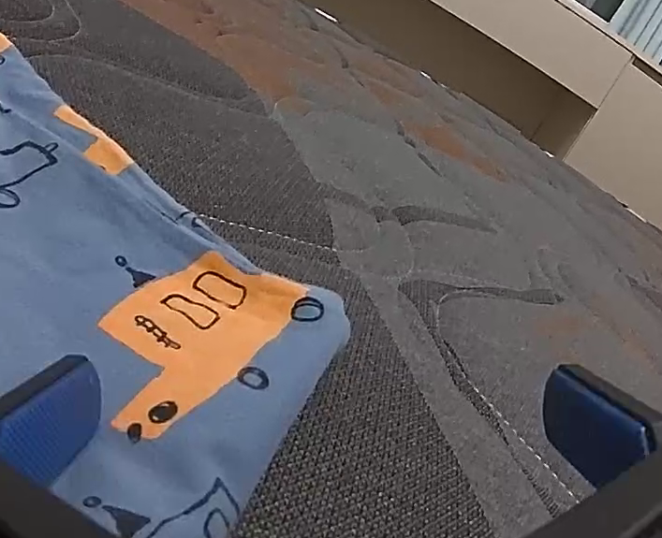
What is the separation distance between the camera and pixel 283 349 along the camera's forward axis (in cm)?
19.3

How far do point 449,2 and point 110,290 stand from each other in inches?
68.73

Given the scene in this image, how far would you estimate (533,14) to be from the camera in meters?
1.713

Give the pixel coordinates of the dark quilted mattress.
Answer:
[409,227]

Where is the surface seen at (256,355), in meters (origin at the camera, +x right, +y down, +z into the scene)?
(-0.020, 0.024, 0.187)

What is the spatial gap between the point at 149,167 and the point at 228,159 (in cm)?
6.8

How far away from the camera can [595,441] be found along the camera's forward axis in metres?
0.110

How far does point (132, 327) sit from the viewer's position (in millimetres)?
180

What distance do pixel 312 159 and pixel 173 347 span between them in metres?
0.285

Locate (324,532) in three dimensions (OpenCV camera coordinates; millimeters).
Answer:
(-1, 66, 164)

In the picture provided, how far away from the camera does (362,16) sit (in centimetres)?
209.8

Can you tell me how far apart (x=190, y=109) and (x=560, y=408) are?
1.068 feet

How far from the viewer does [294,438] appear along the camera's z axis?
0.192m

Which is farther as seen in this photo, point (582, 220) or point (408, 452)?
point (582, 220)

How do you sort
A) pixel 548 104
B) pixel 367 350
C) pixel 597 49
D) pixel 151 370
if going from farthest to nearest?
pixel 548 104
pixel 597 49
pixel 367 350
pixel 151 370

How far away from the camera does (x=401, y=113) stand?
2.626 feet

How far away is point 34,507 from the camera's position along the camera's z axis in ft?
0.223

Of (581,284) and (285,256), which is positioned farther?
(581,284)
